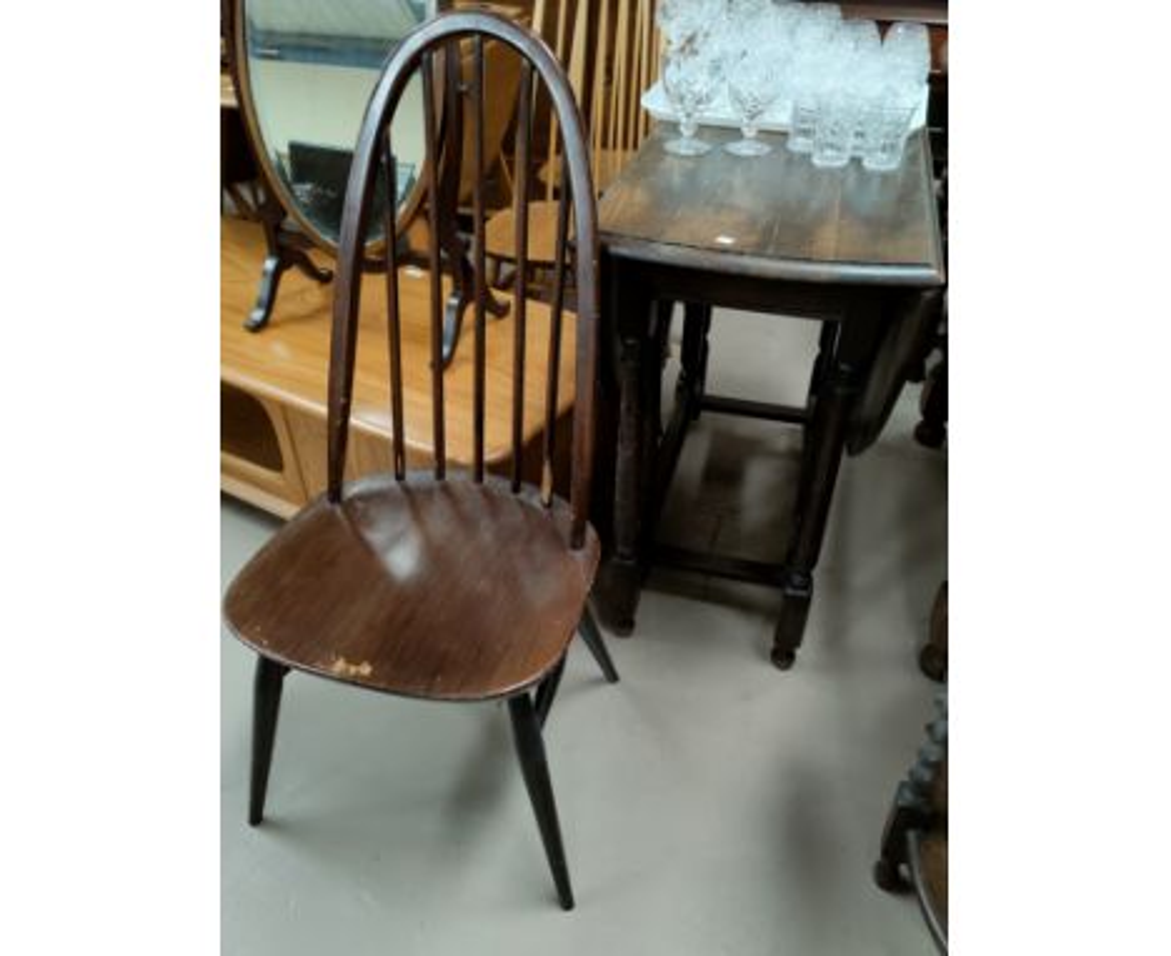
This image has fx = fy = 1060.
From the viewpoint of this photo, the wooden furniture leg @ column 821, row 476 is 148 cm away.
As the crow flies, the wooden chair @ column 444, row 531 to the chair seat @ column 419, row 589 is 11 cm.
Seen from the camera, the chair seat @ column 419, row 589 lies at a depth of 121 cm.
